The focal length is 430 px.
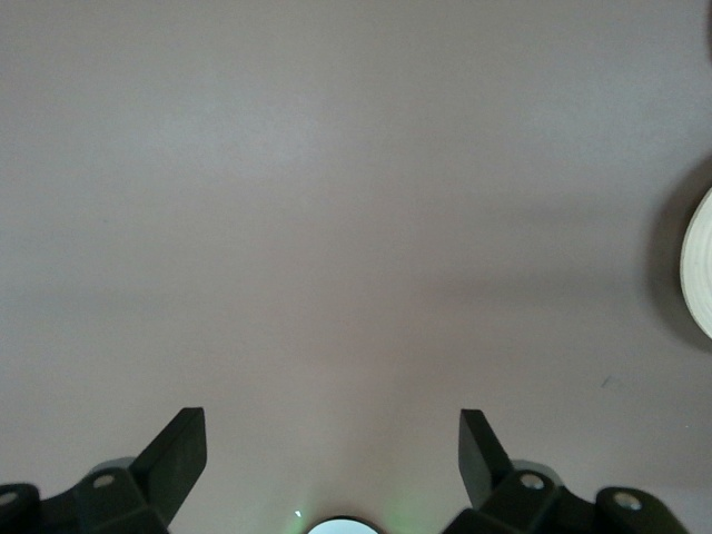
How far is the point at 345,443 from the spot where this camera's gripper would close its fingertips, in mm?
542

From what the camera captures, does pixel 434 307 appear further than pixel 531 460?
No

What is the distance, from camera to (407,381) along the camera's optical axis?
0.635 m

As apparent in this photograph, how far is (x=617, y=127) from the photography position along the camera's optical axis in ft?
1.752

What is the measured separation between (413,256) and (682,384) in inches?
16.75

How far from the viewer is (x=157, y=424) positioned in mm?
683

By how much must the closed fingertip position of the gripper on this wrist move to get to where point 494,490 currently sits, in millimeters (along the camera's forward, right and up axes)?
(-55, 45, 6)

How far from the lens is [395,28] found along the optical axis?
524mm

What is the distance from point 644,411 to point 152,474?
704 millimetres

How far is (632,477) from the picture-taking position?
0.645 meters

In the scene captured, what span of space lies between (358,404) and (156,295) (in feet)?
1.119

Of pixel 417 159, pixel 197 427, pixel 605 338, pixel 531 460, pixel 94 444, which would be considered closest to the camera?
pixel 197 427

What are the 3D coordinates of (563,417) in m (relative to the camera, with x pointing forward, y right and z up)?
(0.631, 0.300, -0.215)

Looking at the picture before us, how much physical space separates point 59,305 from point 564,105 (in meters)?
0.763

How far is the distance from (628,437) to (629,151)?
1.348 feet

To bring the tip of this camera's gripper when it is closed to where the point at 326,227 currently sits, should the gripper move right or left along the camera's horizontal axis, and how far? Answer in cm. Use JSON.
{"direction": "left", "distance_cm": 3.5}

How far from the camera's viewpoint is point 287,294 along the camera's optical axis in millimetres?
616

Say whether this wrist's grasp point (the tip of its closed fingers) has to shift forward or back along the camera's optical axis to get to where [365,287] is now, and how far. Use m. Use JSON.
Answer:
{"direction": "forward", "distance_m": 0.441}

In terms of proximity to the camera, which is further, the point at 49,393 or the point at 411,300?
the point at 49,393

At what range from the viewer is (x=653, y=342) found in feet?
1.952

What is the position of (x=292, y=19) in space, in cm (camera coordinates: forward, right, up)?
(53.0, -8.4, 31.3)

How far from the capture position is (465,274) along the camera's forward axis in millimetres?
591

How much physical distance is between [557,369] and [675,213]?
258mm

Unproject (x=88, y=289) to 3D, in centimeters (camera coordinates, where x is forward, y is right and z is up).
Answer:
(63.7, -40.4, -2.7)

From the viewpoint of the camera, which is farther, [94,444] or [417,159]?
[94,444]

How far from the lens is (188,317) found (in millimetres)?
636

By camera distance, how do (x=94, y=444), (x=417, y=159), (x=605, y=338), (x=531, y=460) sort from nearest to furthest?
(x=417, y=159), (x=605, y=338), (x=531, y=460), (x=94, y=444)
